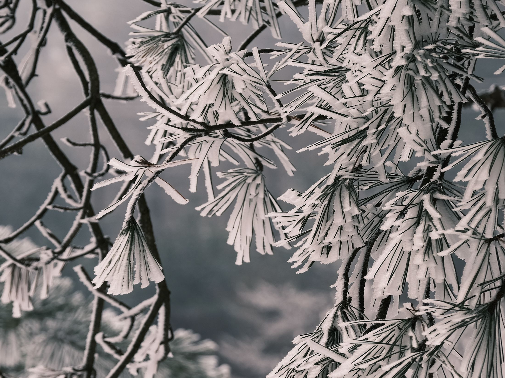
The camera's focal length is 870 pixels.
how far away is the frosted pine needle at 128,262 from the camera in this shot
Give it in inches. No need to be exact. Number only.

35

